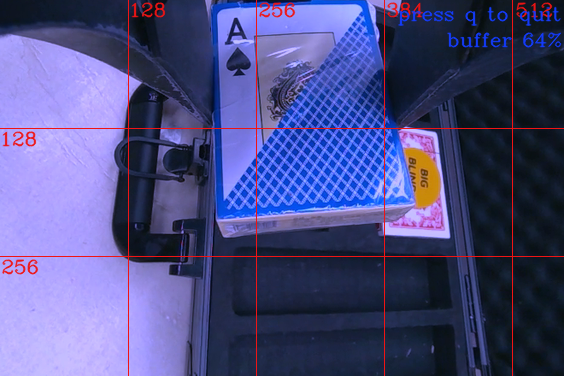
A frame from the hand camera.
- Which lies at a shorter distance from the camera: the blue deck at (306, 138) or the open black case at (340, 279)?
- the blue deck
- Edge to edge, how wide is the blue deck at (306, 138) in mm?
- around 61 mm
